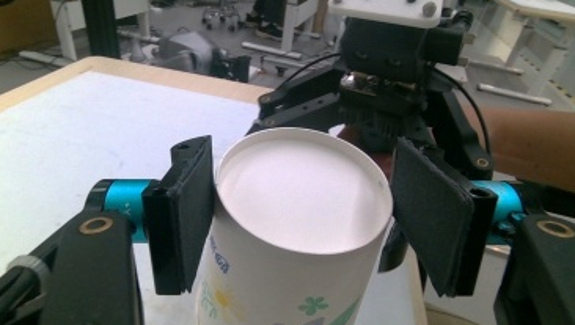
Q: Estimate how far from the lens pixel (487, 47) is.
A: roughly 144.6in
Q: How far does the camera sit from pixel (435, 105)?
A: roughly 7.6in
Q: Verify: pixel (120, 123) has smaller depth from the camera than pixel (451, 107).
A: no
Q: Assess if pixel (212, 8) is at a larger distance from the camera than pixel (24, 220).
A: yes
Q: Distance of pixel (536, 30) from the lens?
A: roughly 126.5in
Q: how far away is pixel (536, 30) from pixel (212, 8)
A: roughly 121.1in
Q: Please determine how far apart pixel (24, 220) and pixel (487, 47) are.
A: roughly 169.7in
